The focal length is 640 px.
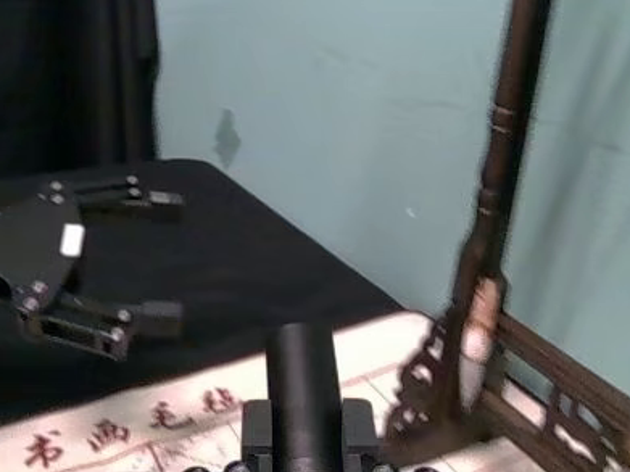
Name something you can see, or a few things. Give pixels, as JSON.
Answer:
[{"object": "black water-based marker", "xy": [305, 390]}]

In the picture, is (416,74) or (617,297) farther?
(416,74)

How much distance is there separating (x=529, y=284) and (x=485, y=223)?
0.146m

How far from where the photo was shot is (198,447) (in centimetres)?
36.6

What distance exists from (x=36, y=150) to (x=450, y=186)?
24.91 inches

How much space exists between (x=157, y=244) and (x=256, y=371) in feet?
0.684

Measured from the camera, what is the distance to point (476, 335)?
0.303 m

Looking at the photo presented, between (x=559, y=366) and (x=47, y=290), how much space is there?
0.763ft

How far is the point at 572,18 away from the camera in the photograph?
360 mm

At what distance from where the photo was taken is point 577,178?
37.8cm

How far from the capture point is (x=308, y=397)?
0.164 metres

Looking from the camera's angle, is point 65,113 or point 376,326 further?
point 65,113

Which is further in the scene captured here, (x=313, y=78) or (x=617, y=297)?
(x=313, y=78)

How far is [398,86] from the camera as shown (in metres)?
0.490

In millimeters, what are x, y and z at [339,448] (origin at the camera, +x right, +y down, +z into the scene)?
(6, 53, 160)

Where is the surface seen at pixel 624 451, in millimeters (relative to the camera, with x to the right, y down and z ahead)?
(119, 83, 253)

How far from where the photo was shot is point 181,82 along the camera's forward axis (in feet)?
2.753

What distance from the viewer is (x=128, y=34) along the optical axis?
0.855m
